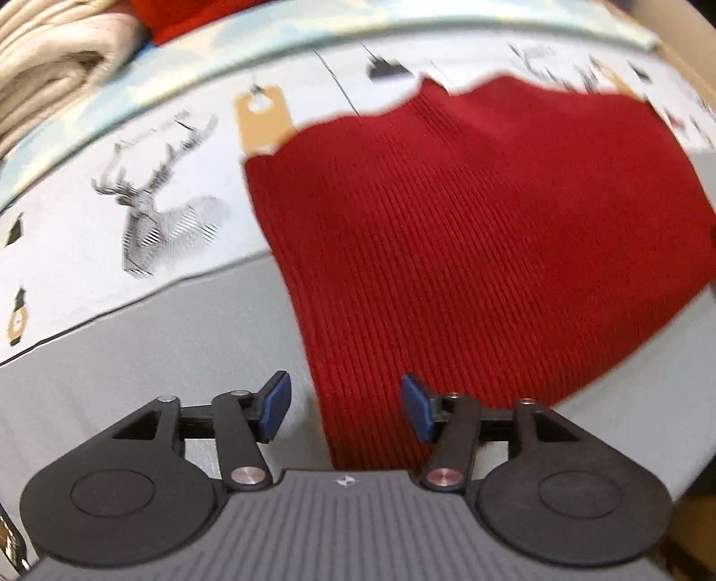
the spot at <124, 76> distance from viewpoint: 43.0 cm
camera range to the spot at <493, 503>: 4.9 cm
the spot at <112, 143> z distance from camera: 33.9 cm
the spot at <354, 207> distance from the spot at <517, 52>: 42.4 cm
